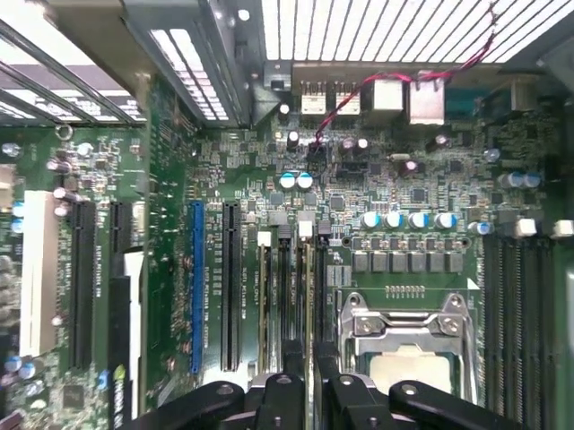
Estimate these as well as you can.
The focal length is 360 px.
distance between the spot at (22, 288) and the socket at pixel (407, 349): 20cm
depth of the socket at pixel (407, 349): 19cm
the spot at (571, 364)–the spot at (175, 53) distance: 25cm
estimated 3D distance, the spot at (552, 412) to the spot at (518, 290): 7cm
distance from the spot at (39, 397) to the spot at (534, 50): 30cm
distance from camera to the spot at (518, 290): 19cm
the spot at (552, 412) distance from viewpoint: 19cm
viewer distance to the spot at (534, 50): 15cm
